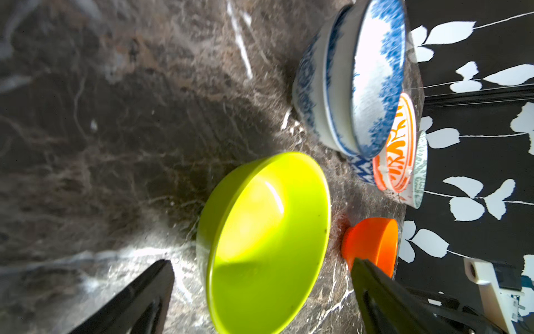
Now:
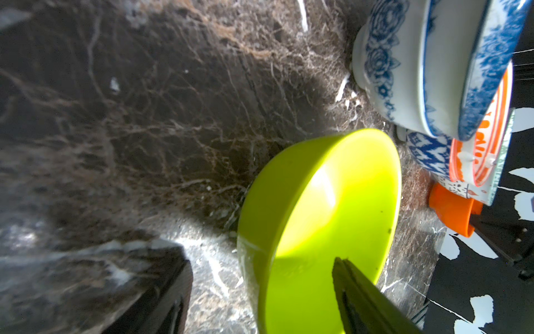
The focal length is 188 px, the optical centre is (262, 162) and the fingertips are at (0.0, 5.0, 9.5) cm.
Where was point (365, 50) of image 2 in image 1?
[296, 93]
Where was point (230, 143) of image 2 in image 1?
[190, 166]
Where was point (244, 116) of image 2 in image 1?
[202, 144]
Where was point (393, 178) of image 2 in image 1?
[322, 188]
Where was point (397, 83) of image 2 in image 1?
[316, 117]
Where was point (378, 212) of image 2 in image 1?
[316, 216]
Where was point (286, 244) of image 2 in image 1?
[242, 249]
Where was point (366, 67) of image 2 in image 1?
[298, 105]
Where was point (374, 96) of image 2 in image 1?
[307, 126]
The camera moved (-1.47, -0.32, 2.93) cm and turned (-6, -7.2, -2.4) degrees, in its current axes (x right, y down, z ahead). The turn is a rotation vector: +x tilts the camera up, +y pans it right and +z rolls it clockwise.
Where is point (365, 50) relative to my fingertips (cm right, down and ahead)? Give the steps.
In image 1: (296, 93)
Lens distortion: small
With the camera's turn undone = (296, 93) rotated by (6, 7.2, 2.4) degrees = (327, 69)
Disparity in x = 327 - 365 = -38 px
Pixels from centre = 327 - 262 = 65 px
Depth = (focal length * move right - pixels from centre * move ahead) / disparity = (188 * (-1.47) - 65 * 2.93) / (-38) = (-276.36 - 190.45) / (-38) = -466.81 / (-38) = 12.3 cm
Right of the camera ≈ 6.8 cm
Down from the camera ≈ -6.8 cm
From the fingertips = (right, down, depth) - fingertips = (6.8, -6.8, 12.3) - (0.0, 5.0, 9.5) = (6.8, -11.8, 2.8) cm
Between the fingers? no
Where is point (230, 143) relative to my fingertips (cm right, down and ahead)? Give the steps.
In image 1: (190, 166)
Lens distortion: small
With the camera's turn undone = (190, 166) rotated by (6, 7.2, 2.4) degrees = (216, 144)
Disparity in x = 216 - 230 = -14 px
Pixels from centre = 216 - 262 = -46 px
Depth = (focal length * move right - pixels from centre * move ahead) / disparity = (188 * (-1.47) - (-46) * 2.93) / (-14) = (-276.36 - (-134.78)) / (-14) = -141.58 / (-14) = 10.1 cm
Right of the camera = (x - centre x) * depth / focal length = (230 - 262) * 10.1 / 188 = -1.7 cm
Down from the camera = (y - centre y) * depth / focal length = (143 - 162) * 10.1 / 188 = -1.0 cm
From the fingertips = (right, down, depth) - fingertips = (-1.7, -1.0, 10.1) - (0.0, 5.0, 9.5) = (-1.7, -6.0, 0.6) cm
Between the fingers? no
